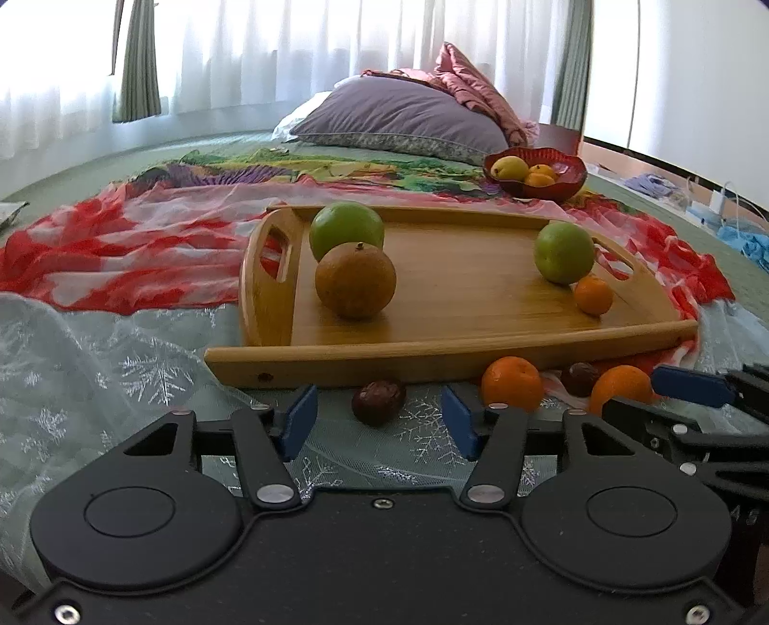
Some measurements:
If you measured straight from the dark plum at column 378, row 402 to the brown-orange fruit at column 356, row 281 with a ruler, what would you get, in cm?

8 centimeters

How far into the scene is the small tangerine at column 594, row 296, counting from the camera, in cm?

25 centimeters

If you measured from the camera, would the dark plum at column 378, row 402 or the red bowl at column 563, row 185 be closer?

the dark plum

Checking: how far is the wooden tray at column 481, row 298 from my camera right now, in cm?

27 centimeters

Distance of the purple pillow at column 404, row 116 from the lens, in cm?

96 centimeters

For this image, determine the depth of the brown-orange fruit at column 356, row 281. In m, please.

0.22 meters

